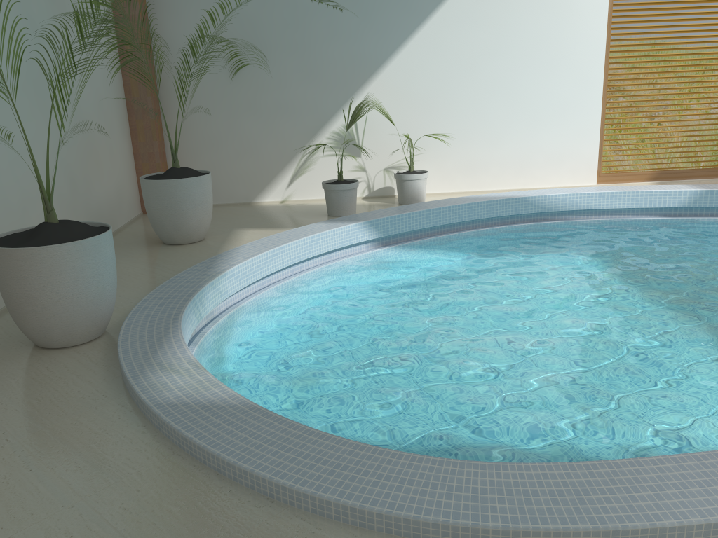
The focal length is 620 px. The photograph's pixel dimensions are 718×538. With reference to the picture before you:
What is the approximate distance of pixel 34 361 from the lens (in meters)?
3.46

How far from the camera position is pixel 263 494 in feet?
7.35

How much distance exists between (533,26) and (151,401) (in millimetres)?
6523

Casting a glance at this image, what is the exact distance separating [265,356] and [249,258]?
4.12 feet

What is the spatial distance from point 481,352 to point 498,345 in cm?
16

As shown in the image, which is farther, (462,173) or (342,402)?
(462,173)

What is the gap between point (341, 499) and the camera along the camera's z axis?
2076mm

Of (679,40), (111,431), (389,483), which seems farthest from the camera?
(679,40)

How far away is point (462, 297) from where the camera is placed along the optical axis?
4939 millimetres

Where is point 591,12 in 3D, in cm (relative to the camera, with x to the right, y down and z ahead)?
(276, -305, 739)

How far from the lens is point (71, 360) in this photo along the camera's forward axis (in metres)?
3.46

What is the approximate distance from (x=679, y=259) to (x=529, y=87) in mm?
3000

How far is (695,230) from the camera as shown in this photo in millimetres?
6643

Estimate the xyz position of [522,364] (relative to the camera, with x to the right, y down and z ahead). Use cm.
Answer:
(98, 58, 374)

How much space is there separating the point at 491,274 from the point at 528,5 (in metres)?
3.76

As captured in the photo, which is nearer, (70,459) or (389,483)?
(389,483)

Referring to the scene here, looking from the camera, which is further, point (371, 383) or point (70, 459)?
point (371, 383)

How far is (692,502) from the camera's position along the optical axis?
78.2 inches

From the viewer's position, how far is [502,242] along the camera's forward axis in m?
6.51

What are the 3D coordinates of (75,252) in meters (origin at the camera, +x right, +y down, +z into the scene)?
(-1.56, -0.09, 3.41)

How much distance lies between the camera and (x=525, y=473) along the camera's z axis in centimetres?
217

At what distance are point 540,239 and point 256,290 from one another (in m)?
3.11

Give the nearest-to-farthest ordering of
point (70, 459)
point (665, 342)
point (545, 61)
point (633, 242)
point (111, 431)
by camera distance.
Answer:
point (70, 459) → point (111, 431) → point (665, 342) → point (633, 242) → point (545, 61)
